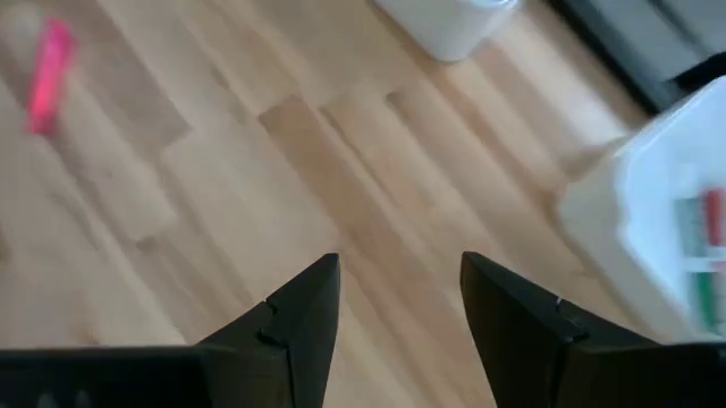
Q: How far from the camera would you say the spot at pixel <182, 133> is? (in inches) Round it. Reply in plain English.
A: From where the picture was taken, the spot at pixel <182, 133> is about 11 inches away.
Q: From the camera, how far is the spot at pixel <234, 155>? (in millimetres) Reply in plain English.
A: From the lens, the spot at pixel <234, 155> is about 277 millimetres away.
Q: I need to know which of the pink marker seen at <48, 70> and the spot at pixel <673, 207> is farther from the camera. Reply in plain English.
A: Of the pink marker seen at <48, 70> and the spot at pixel <673, 207>, the one with the larger depth is the spot at pixel <673, 207>.
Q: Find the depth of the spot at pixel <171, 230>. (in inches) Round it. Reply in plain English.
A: In camera coordinates, the spot at pixel <171, 230> has a depth of 10 inches.
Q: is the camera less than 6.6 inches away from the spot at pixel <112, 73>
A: no
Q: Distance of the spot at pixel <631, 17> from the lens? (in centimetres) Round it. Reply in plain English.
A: The spot at pixel <631, 17> has a depth from the camera of 35 centimetres.
